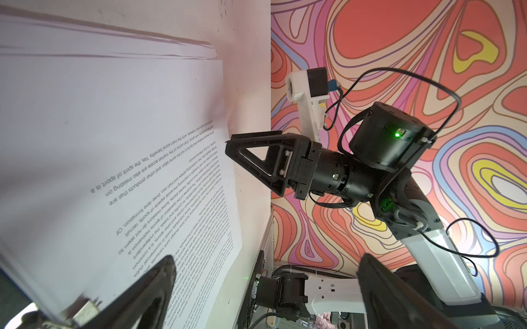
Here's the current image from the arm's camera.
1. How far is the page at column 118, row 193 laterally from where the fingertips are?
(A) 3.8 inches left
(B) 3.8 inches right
(A) 3.8 inches left
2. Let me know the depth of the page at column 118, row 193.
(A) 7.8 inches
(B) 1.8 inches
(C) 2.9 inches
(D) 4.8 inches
(D) 4.8 inches
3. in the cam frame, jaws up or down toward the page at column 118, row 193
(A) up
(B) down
(A) up
